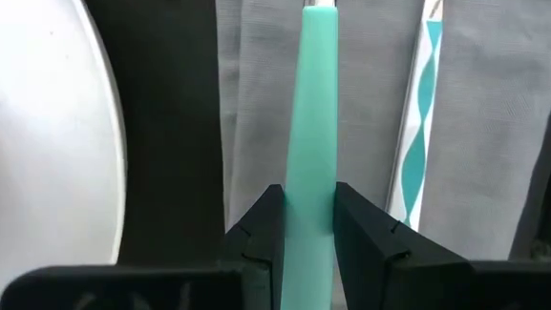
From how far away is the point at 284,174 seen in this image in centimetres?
12.3

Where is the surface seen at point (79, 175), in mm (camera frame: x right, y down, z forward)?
(-79, 8, 127)

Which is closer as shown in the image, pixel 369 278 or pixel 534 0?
pixel 369 278

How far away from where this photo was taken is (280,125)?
119 millimetres

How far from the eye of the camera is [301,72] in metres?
0.10

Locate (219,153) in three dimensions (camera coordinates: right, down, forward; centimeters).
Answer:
(-2.3, -0.1, 12.7)

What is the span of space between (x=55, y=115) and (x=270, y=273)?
0.11m

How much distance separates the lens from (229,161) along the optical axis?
0.12 m

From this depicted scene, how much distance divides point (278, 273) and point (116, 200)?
0.08 meters

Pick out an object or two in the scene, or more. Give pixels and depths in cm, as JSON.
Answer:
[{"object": "fork", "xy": [418, 121], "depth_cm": 11.4}, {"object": "teal-handled spoon", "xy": [310, 102], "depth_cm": 9.7}, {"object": "grey napkin", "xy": [258, 93], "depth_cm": 11.7}]

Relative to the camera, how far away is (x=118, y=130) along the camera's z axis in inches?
4.24

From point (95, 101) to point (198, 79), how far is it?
0.04 metres

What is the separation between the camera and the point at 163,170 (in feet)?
0.43

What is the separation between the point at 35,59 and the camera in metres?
0.12

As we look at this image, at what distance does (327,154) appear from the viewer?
0.10m

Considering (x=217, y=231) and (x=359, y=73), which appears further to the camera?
(x=217, y=231)

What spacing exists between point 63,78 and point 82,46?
0.69 inches
